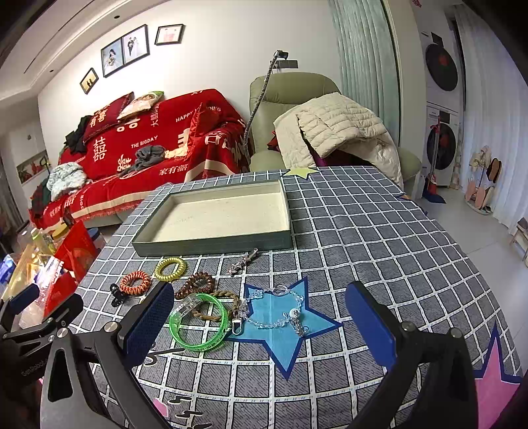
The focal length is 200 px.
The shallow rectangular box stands 3.5 cm high.
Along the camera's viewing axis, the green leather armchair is 123.7 cm out.
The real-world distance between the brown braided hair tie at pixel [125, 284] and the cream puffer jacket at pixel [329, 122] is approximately 85.1 cm.
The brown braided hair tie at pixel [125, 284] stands 1.6 cm high.
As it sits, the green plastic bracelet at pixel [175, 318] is 2.0 cm tall.
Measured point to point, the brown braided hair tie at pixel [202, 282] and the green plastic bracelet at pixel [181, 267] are 4.9 cm apart.
